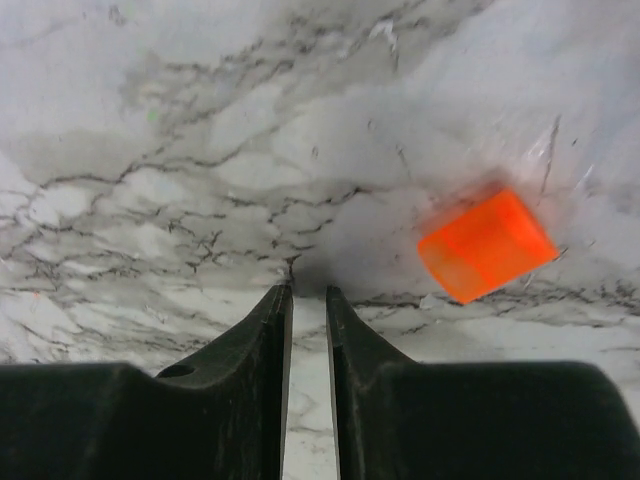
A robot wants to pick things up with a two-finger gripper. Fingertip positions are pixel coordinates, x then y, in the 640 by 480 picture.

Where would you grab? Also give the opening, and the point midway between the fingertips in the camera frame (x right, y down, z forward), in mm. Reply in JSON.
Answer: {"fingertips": [[405, 282], [576, 199]], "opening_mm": 57, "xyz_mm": [50, 1, 122]}

